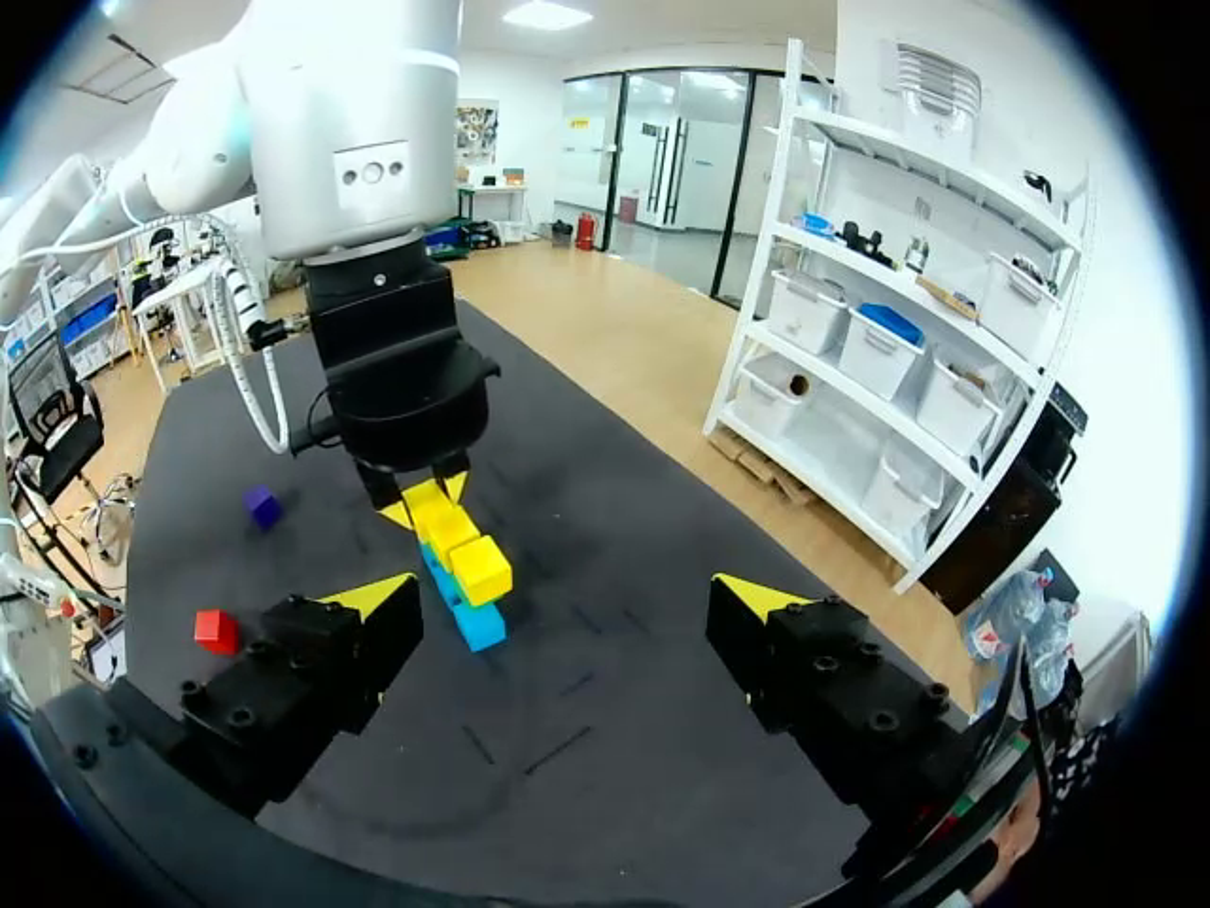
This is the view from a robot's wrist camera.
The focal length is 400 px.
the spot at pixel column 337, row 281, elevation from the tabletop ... 26.1 centimetres
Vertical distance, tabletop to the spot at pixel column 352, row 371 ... 22.4 centimetres
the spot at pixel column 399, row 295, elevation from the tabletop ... 25.1 centimetres
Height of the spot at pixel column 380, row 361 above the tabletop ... 22.4 centimetres
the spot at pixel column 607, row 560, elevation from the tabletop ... 0.0 centimetres
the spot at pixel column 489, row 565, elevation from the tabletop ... 8.8 centimetres
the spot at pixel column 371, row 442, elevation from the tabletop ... 20.9 centimetres
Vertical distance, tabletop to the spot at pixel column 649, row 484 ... 0.0 centimetres
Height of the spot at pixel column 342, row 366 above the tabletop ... 22.6 centimetres
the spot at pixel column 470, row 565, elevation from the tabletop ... 8.7 centimetres
